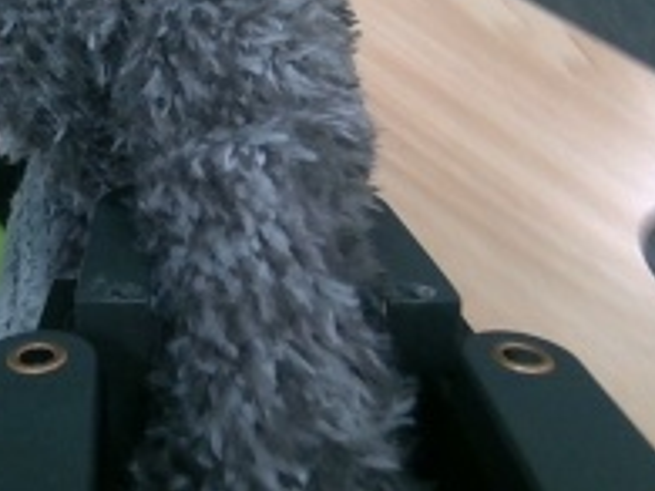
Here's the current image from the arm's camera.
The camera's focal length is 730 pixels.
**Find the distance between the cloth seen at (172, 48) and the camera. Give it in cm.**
roughly 8.4 cm

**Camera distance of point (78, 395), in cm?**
roughly 6.3 cm

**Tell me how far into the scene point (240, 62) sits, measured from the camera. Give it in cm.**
roughly 8.4 cm

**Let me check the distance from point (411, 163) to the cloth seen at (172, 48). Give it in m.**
roughly 0.254 m

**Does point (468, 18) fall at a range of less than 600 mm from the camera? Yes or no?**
yes

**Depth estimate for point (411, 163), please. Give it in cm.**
roughly 33.2 cm

